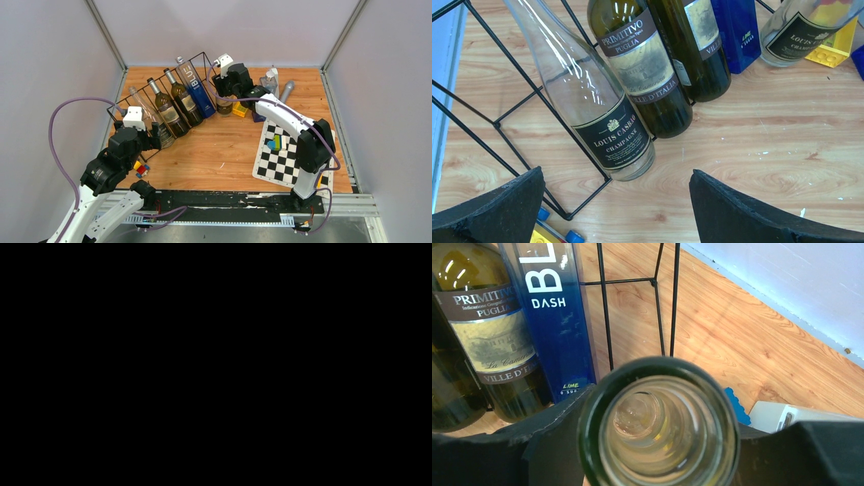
The approach depth from the fingertips to the black label at pixel (799,28) is about 25.7 cm.
From the hand's current position, the black label at pixel (799,28) is to the right.
